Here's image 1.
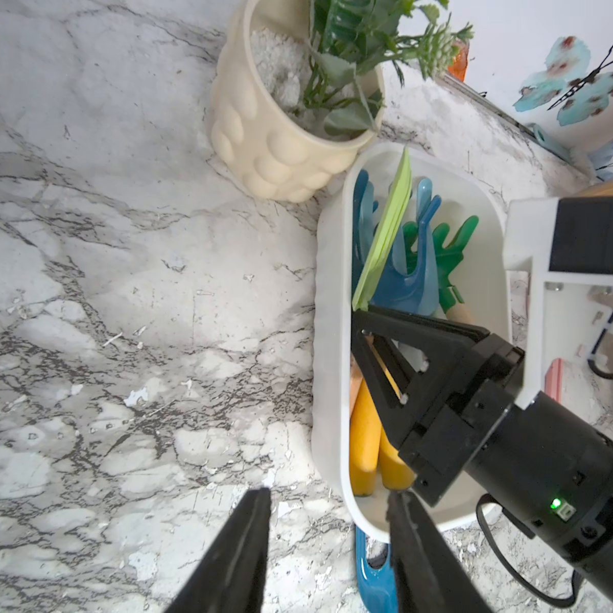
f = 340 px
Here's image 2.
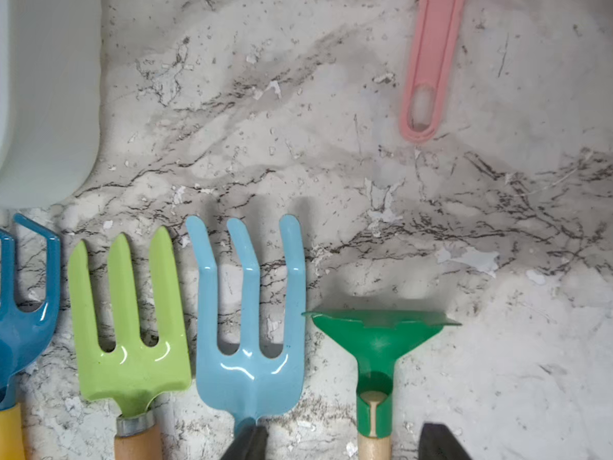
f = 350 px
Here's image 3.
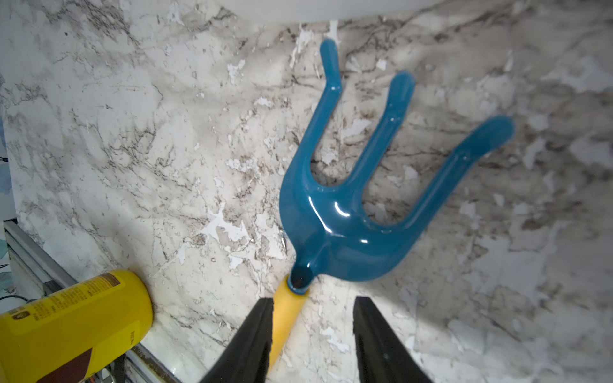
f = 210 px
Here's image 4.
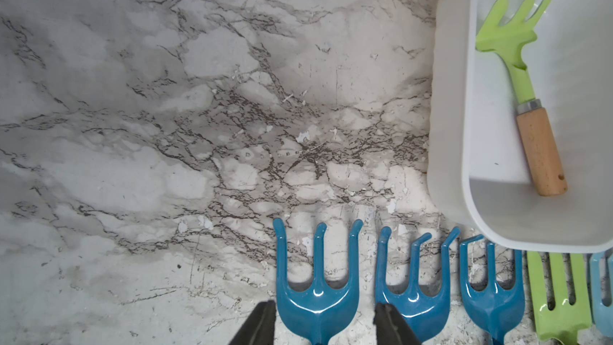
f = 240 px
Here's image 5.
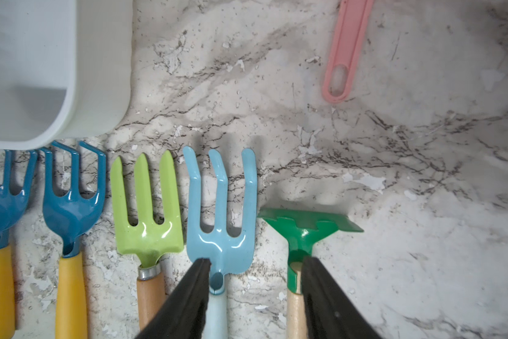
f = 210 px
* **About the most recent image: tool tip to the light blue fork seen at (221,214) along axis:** 8cm.
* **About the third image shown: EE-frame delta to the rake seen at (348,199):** Right: 2cm, up: 4cm, forward: 3cm.
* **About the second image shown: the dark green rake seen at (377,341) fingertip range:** 9cm.
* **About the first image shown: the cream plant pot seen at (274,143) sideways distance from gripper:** Left: 3cm.
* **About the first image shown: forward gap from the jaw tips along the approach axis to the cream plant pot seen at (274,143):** 15cm.
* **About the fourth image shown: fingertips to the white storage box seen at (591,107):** 30cm.
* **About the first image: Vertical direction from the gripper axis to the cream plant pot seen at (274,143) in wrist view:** Up.
